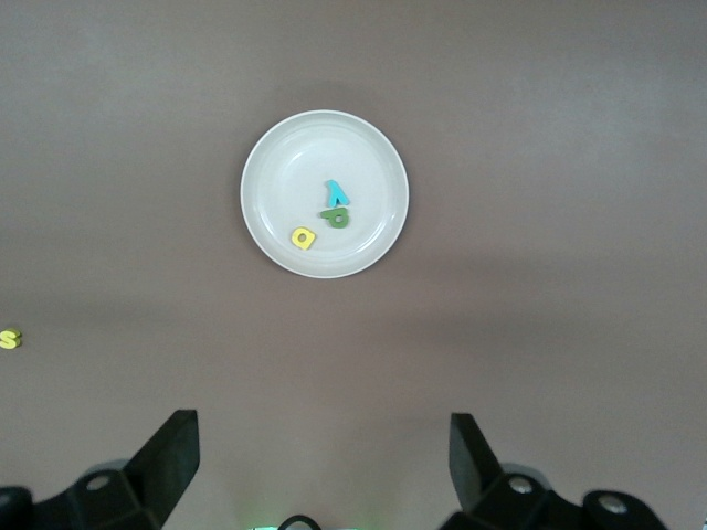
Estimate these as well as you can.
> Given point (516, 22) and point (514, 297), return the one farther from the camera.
point (514, 297)
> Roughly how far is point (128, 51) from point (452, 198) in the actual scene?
41.1 centimetres
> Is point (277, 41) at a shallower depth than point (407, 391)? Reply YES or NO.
YES
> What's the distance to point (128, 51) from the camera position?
47.3 centimetres
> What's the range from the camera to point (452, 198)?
53.9 centimetres
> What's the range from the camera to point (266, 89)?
49.3 centimetres
